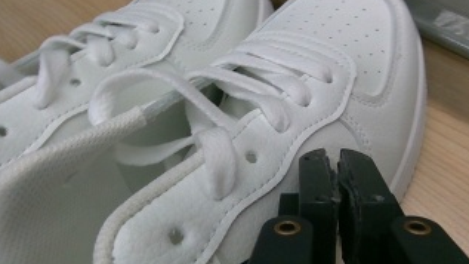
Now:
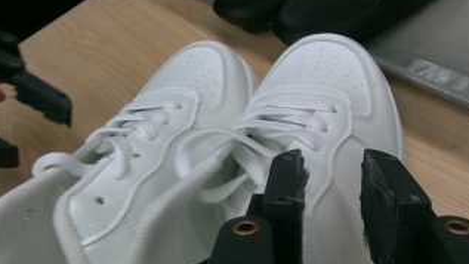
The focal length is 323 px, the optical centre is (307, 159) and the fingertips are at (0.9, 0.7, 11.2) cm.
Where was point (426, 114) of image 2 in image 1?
[453, 81]
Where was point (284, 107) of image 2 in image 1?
[267, 60]
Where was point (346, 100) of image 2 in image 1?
[352, 68]
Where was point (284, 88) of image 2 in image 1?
[281, 34]
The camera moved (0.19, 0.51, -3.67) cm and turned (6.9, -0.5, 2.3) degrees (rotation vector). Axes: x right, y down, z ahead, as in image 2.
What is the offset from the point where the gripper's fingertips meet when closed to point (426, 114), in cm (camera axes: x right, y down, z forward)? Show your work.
Same point in image 1: (453, 81)
Lens distortion: small
With the camera's turn undone = (453, 81) rotated by (-6.9, 0.5, -2.3) degrees = (451, 115)
Disparity in x = 451 − 426 = 25 px
Pixels from centre = 451 − 307 = 144 px
Depth = (focal length × move right − pixels from centre × move ahead) / disparity = (323 × 0.19 − 144 × (-3.67)) / 25 = (61.37 − (-528.48)) / 25 = 589.85 / 25 = 23.6 cm
Right of the camera = (x − centre x) × depth / focal length = (426 − 307) × 23.6 / 323 = 8.7 cm
Down from the camera = (y − centre y) × depth / focal length = (114 − 159) × 23.6 / 323 = -3.3 cm
From the fingertips = (right, down, depth) − fingertips = (8.7, -3.3, 23.6) − (0.9, 0.7, 11.2) = (7.8, -4.0, 12.4) cm
If I closed now, would that point be between the fingertips? no
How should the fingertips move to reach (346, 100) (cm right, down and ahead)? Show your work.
Same point in image 1: (352, 68)
Lens distortion: small
With the camera's turn undone = (352, 68) rotated by (-6.9, 0.5, -2.3) degrees = (351, 107)
Disparity in y = 107 − 100 = 7 px, too small to triangulate
Depth ≈ 17.3 cm
Right of the camera = (x − centre x) × depth / focal length = (346 − 307) × 17.3 / 323 = 2.1 cm
Down from the camera = (y − centre y) × depth / focal length = (100 − 159) × 17.3 / 323 = -3.2 cm
From the fingertips = (right, down, depth) − fingertips = (2.1, -3.2, 17.3) − (0.9, 0.7, 11.2) = (1.2, -3.9, 6.1) cm
If I closed now, would that point be between the fingertips? no
